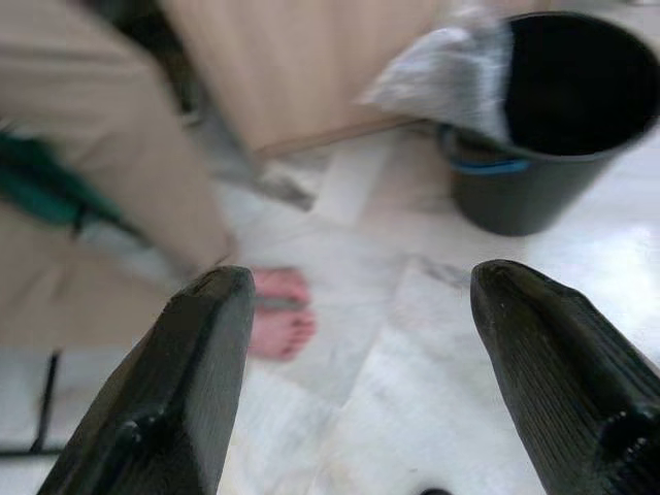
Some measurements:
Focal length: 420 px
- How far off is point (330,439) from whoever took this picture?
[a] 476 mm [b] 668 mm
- [b] 668 mm
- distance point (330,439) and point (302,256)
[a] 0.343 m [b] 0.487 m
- [a] 0.343 m
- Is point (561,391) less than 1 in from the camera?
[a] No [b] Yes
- [a] No
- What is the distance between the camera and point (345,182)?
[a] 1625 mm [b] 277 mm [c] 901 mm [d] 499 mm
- [c] 901 mm
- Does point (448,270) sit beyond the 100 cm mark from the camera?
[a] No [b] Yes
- [a] No
